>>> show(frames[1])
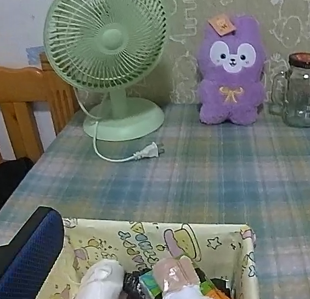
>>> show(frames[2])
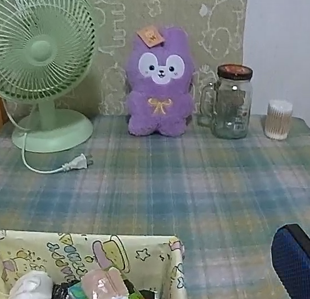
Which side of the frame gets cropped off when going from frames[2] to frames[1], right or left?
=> right
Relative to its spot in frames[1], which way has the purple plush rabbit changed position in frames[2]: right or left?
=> left
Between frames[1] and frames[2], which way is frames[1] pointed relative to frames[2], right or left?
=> left
